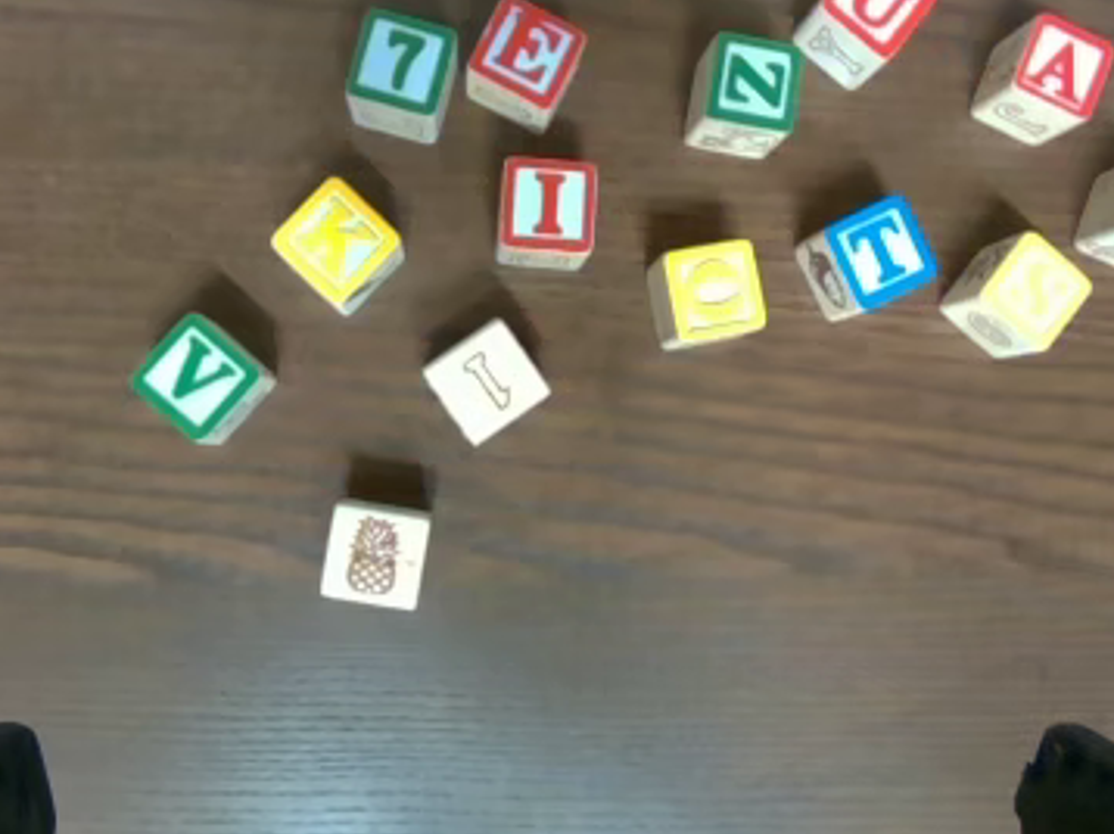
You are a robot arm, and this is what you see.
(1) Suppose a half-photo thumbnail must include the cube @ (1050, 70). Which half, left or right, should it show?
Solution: Right
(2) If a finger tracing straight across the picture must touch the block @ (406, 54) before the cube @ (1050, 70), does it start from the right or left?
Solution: Left
